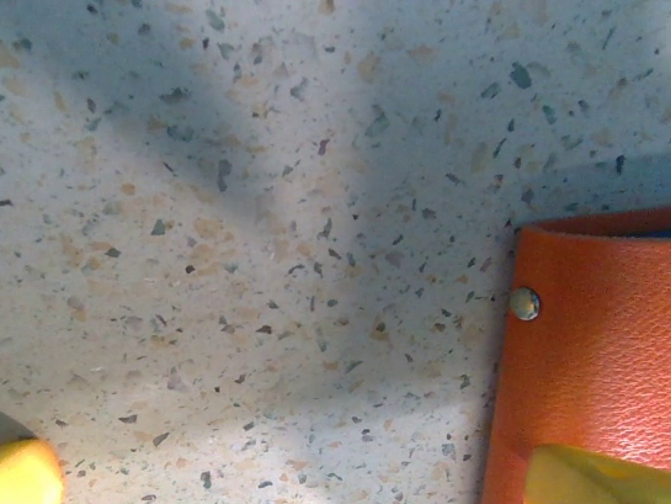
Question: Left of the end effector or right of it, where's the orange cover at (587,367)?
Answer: Right, as far as I can tell.

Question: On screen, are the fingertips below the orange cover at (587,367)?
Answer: Yes.

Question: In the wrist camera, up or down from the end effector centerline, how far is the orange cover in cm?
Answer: The orange cover is 2.2 centimetres up.

